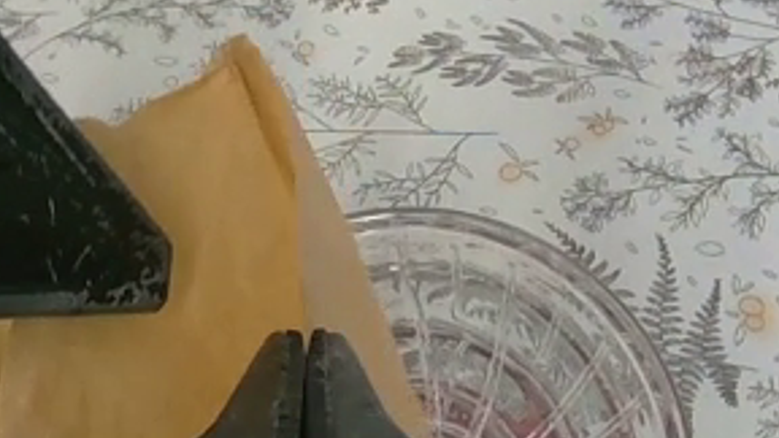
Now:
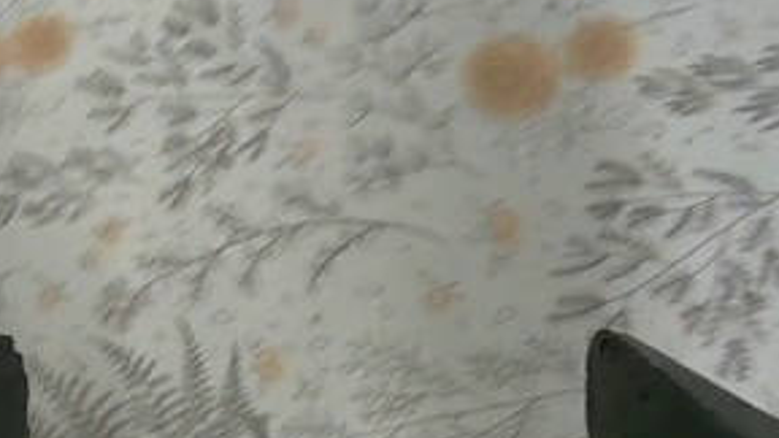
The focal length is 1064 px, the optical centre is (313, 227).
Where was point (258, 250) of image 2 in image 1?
[768, 191]
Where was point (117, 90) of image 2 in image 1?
out of view
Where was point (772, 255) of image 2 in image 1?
out of view
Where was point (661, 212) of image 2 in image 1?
out of view
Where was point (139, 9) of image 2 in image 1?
out of view
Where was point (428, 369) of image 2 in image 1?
out of view
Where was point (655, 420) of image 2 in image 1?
on the gripper
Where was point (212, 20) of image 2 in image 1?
out of view
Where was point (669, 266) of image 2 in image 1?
out of view
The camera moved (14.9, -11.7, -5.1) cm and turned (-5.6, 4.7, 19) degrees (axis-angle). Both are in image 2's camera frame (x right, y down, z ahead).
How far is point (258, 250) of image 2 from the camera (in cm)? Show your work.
Match in image 1: (768, 191)
Lens distortion: small
With the camera's turn undone = (768, 191) rotated by (5.6, -4.7, -19) degrees = (623, -40)
Disparity in x = 623 − 258 = 365 px
Pixels from centre = 623 − 313 = 310 px
Depth = (focal length × move right − pixels from centre × move ahead) / disparity = (1064 × 14.9 − 310 × (-5.1)) / 365 = (15853.6 − (-1581)) / 365 = 17434.6 / 365 = 47.8 cm
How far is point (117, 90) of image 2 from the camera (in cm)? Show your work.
Match in image 1: out of view, so can't triangulate
Depth ≈ 49.9 cm
